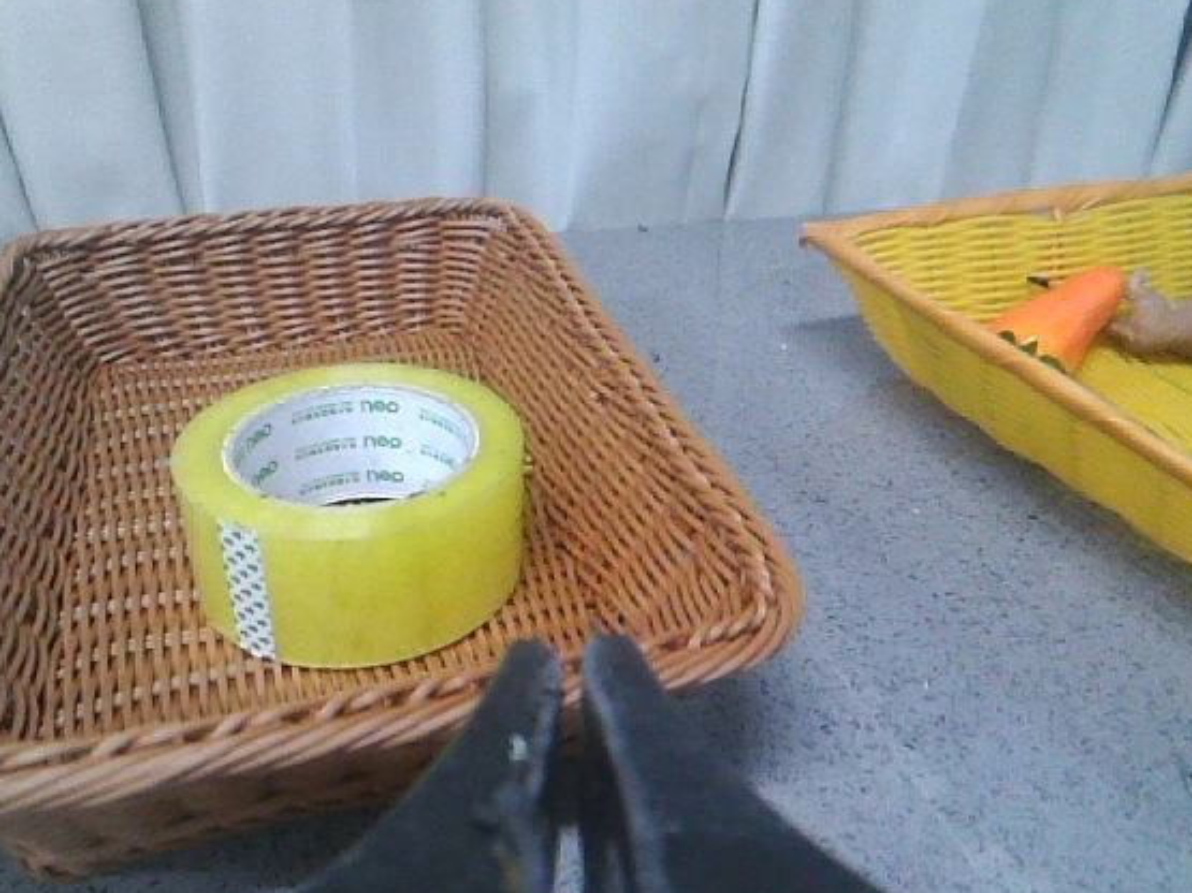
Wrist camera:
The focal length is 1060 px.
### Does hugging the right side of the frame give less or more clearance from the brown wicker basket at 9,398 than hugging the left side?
more

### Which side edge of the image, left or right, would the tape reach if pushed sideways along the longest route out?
right

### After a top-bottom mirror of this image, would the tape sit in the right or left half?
left

